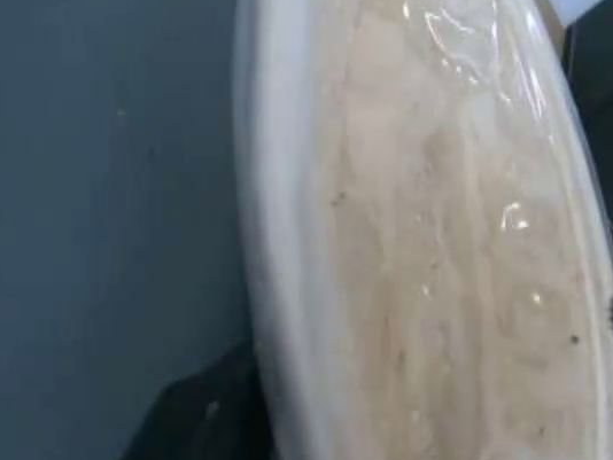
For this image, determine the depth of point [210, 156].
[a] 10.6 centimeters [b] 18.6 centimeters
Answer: [b] 18.6 centimeters
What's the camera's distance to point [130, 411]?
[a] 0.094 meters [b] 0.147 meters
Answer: [b] 0.147 meters
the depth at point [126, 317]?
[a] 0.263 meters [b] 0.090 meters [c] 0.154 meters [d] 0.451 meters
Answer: [c] 0.154 meters
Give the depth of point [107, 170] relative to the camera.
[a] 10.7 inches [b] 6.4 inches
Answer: [b] 6.4 inches
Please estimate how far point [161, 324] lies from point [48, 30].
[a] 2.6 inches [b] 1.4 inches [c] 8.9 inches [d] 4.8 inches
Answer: [a] 2.6 inches
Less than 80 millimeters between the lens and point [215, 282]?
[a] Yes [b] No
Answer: [b] No
